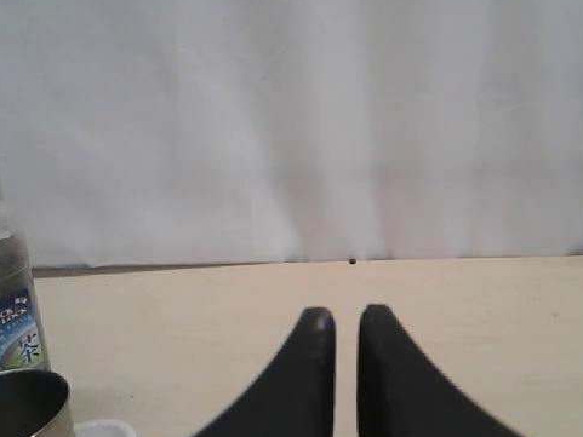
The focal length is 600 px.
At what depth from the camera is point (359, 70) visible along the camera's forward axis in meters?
0.633

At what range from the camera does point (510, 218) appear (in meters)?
0.687

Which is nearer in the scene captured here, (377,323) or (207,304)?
(377,323)

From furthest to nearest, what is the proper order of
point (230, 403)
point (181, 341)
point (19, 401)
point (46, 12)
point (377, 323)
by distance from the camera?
point (46, 12) → point (181, 341) → point (230, 403) → point (19, 401) → point (377, 323)

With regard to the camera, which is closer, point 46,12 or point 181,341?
point 181,341

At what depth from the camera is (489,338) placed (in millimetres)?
546

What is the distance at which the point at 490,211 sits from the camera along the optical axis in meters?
0.686

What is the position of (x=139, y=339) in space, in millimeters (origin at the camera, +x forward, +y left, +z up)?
(590, 146, -117)

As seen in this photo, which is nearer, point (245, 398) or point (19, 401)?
point (245, 398)

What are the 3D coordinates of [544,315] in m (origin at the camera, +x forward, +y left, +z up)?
(0.578, -0.249, -0.095)

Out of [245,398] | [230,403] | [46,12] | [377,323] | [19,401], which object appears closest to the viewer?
[245,398]

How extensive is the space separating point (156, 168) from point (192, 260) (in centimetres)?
12.3

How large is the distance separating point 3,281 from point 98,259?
1.060 ft

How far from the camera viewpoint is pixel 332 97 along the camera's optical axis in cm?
64.8

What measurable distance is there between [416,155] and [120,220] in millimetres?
358

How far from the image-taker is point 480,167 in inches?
26.18

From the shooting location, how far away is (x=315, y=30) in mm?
621

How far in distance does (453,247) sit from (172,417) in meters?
0.388

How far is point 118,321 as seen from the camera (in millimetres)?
630

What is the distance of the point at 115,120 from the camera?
0.681 metres

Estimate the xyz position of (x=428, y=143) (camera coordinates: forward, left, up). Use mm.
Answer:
(659, -153, 84)

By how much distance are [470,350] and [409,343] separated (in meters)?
0.464

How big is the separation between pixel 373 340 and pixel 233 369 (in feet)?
1.476
